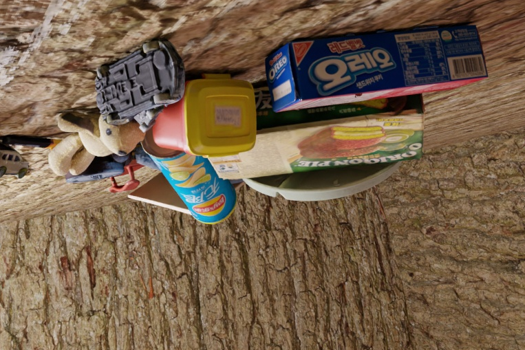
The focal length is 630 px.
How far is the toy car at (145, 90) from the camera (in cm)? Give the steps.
Opposite edges: (145, 42), (145, 130)
Actual span across the line of sight ~ 7.0 cm
Apparent span = 130 - 42 = 88 px
Depth = focal length * actual span / apparent span = 630 * 7.0 / 88 = 50.1 cm
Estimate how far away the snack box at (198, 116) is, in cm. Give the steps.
Opposite edges: (151, 128), (256, 128)
Actual span across the line of sight ~ 10.6 cm
Apparent span = 256 - 151 = 105 px
Depth = focal length * actual span / apparent span = 630 * 10.6 / 105 = 63.6 cm
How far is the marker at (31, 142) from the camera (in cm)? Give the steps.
Opposite edges: (1, 139), (57, 143)
Actual span across the line of sight ~ 7.1 cm
Apparent span = sqrt((57 - 1)**2 + (143 - 139)**2) = 56 px
Depth = focal length * actual span / apparent span = 630 * 7.1 / 56 = 79.9 cm
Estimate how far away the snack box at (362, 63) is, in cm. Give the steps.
Opposite edges: (267, 78), (483, 50)
Actual span across the line of sight ~ 20.4 cm
Apparent span = sqrt((483 - 267)**2 + (78 - 50)**2) = 218 px
Depth = focal length * actual span / apparent span = 630 * 20.4 / 218 = 59.0 cm
